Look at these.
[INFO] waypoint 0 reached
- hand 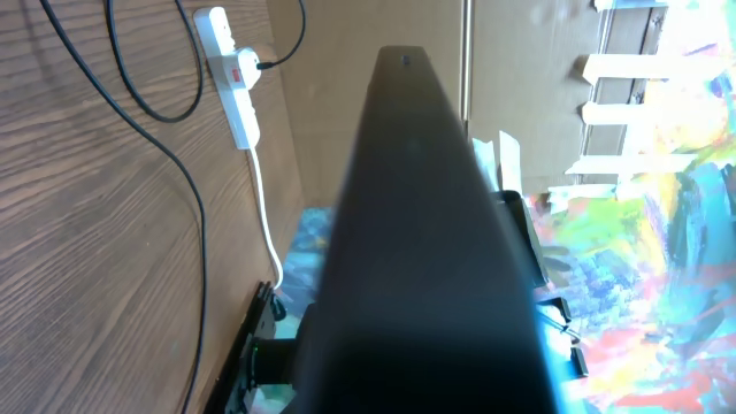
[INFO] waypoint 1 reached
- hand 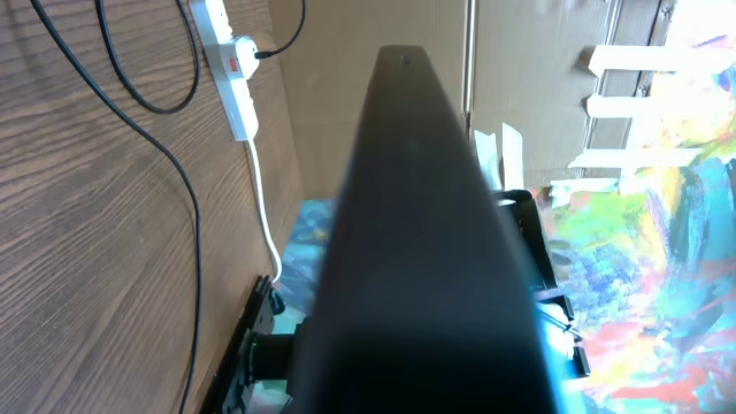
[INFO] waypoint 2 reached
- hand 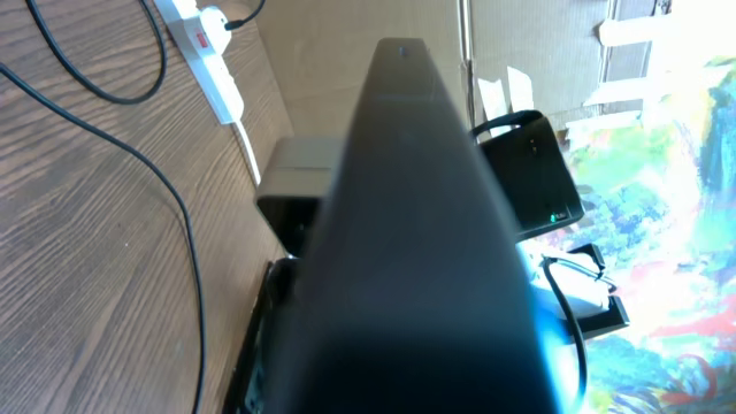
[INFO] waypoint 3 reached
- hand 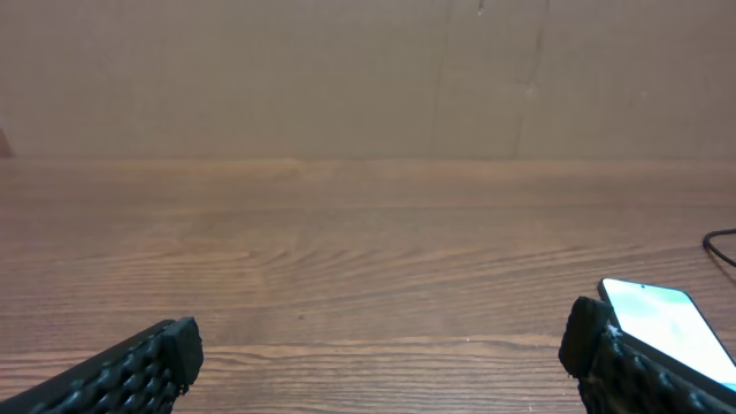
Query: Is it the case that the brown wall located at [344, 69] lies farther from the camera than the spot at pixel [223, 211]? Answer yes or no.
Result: yes
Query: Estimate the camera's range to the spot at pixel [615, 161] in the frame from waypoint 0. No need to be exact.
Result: 39 in
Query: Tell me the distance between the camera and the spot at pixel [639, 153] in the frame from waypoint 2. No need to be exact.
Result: 39 in
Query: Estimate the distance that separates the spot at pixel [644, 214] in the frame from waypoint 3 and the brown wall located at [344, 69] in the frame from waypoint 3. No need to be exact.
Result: 18 in
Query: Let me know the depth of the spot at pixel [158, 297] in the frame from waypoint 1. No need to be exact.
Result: 15 in
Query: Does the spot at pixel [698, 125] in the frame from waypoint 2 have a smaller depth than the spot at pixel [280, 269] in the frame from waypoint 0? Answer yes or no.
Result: no
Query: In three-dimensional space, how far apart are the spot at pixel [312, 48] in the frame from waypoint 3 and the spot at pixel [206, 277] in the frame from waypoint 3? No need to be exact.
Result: 14 in
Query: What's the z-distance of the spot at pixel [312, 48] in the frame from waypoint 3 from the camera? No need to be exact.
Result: 21 in
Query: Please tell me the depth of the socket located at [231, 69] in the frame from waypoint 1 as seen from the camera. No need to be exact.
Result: 20 in
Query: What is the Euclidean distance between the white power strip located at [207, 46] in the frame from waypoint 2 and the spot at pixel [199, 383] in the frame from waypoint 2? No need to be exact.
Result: 16 in
